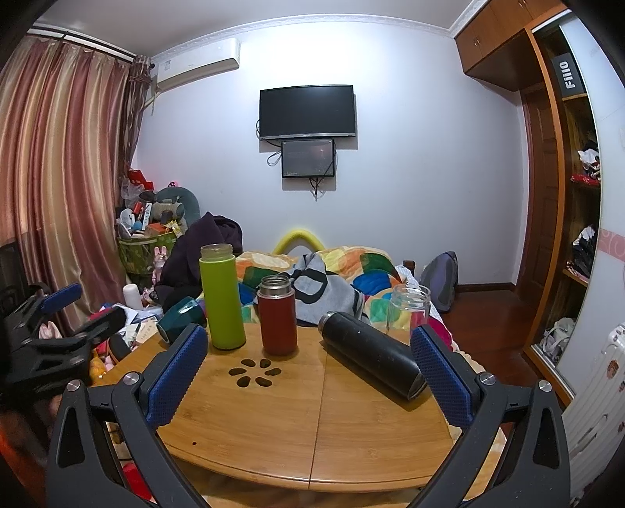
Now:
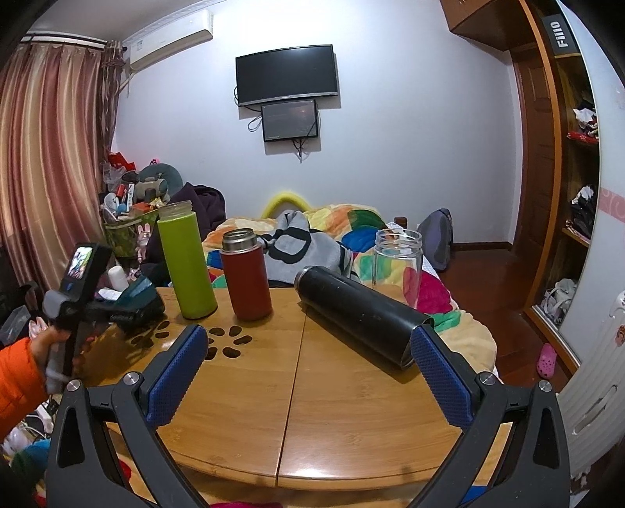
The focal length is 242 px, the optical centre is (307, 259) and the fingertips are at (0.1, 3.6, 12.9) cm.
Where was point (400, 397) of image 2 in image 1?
[408, 422]
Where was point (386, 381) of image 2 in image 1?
[396, 409]
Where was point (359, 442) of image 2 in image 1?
[376, 454]
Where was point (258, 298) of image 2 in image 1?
[287, 337]
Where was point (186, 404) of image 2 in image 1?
[230, 424]
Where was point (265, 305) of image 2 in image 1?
[292, 343]
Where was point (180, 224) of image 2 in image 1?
[223, 267]
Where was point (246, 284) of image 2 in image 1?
[277, 325]
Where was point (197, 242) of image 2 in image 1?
[235, 282]
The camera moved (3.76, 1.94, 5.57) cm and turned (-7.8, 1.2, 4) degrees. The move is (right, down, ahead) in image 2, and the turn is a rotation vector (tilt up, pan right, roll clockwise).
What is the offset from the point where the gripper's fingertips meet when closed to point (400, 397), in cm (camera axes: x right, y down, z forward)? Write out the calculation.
In image 1: (408, 422)
Lens distortion: too large to triangulate
Estimated depth ≈ 19.9 cm
Right of the camera ≈ 9.3 cm
Down from the camera ≈ 13.6 cm
From the fingertips = (right, down, depth) - fingertips = (9.3, 13.6, 19.9) - (0.1, 3.6, 12.9) = (9.2, 10.0, 7.0) cm
Would the fingertips close on that exact spot? no
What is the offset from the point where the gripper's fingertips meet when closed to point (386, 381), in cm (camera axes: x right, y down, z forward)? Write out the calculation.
In image 1: (396, 409)
Lens distortion: too large to triangulate
Estimated depth ≈ 22.1 cm
Right of the camera ≈ 8.3 cm
Down from the camera ≈ 12.7 cm
From the fingertips = (right, down, depth) - fingertips = (8.3, 12.7, 22.1) - (0.1, 3.6, 12.9) = (8.2, 9.1, 9.2) cm
Would the fingertips close on that exact spot? no
